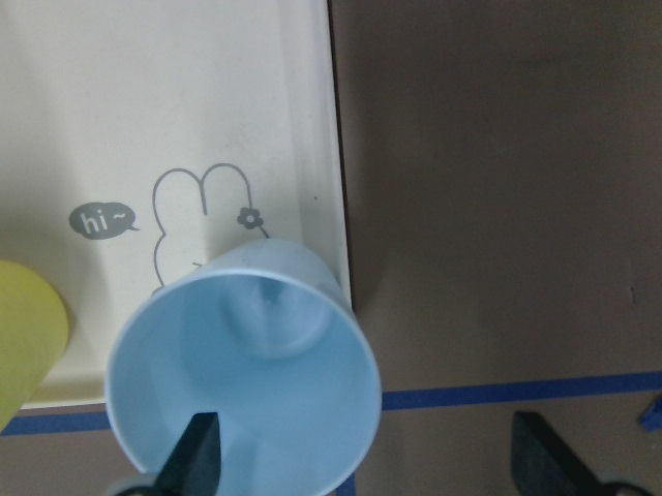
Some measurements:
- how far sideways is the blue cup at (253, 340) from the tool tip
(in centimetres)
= 4.9 to the left
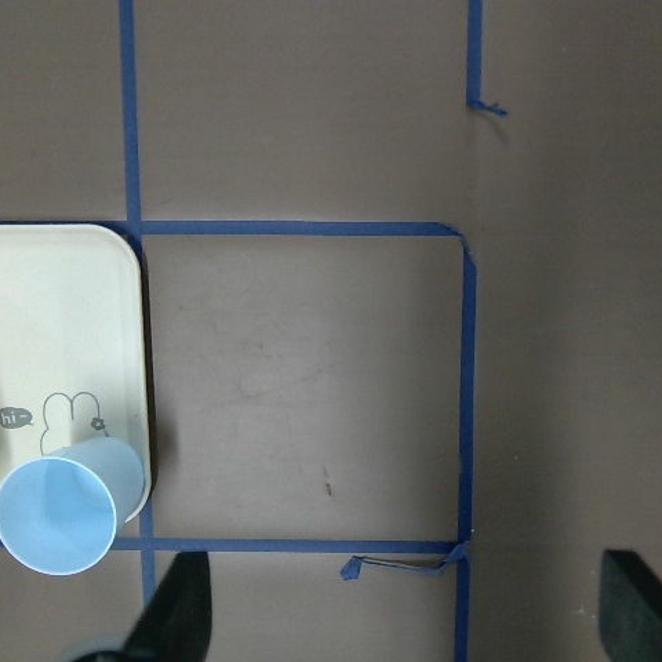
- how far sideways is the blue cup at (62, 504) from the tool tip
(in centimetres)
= 22.7 to the left
